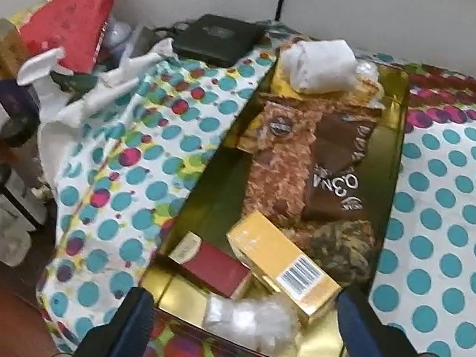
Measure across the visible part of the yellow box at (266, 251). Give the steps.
Real span ≈ 8.5 cm
Edge pixels: (236, 223), (324, 305)
Apparent span = √((324 − 236)² + (305 − 223)²) = 120 px
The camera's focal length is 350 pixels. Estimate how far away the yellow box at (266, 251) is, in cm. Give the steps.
Distance from the camera = focal length × real span / apparent span = 350 × 8.5 / 120 = 24.8 cm
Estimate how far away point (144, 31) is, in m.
0.548
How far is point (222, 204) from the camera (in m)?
0.329
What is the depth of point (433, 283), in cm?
27.0
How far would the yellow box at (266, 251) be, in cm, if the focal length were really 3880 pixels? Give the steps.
Distance from the camera = focal length × real span / apparent span = 3880 × 8.5 / 120 = 274.8 cm
